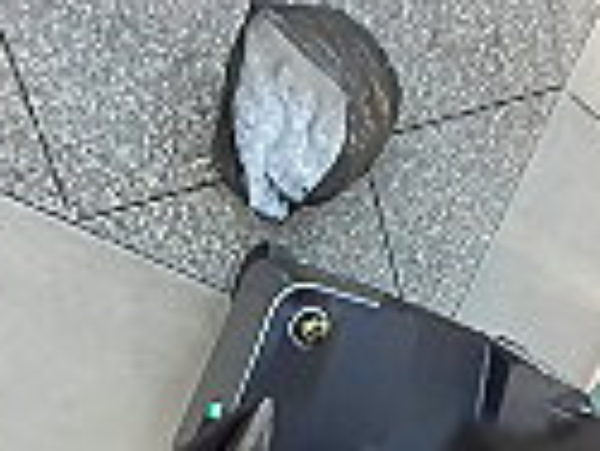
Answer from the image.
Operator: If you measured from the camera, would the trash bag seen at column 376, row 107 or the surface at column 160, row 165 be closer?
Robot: trash bag seen at column 376, row 107
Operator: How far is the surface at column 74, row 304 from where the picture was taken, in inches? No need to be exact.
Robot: 31
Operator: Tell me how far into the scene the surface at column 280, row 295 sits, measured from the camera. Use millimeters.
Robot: 549
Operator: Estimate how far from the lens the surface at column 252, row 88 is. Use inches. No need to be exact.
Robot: 24
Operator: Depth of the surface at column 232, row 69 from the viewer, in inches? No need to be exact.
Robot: 26
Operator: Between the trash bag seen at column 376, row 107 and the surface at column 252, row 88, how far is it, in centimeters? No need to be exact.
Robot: 20
